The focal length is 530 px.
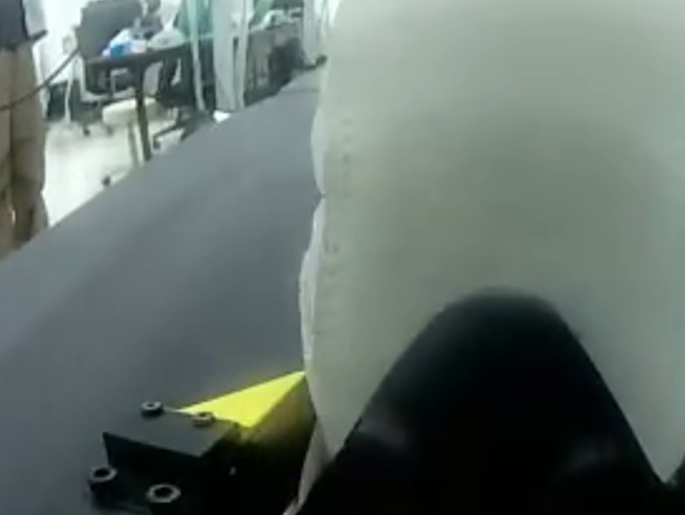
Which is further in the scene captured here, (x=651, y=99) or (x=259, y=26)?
(x=259, y=26)

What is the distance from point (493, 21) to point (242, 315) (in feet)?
0.49

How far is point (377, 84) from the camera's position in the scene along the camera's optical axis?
0.07 meters

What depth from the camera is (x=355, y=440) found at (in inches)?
3.08

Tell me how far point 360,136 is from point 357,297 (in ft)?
0.08

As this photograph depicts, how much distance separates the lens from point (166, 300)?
20.8 centimetres

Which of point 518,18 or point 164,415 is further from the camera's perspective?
point 164,415

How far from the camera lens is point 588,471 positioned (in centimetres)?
6.5

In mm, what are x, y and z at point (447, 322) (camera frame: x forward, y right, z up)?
(74, 15, -9)

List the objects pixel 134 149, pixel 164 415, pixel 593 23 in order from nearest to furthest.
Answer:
pixel 593 23, pixel 164 415, pixel 134 149

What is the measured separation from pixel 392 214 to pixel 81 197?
3.18 meters

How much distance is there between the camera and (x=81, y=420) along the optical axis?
145 millimetres

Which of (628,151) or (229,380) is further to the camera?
(229,380)

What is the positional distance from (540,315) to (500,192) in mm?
18

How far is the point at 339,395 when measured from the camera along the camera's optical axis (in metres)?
0.09

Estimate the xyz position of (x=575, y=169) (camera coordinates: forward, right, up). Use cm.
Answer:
(6.6, 3.1, 1.2)

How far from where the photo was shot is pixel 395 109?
73 millimetres

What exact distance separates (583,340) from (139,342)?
15.6 cm

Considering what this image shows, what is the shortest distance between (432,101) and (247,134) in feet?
1.34

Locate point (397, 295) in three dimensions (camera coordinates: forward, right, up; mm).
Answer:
(78, 8, -5)

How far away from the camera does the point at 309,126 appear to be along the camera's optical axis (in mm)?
464

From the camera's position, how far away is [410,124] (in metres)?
0.07

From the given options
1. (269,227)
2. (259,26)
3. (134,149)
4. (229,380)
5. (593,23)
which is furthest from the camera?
(259,26)
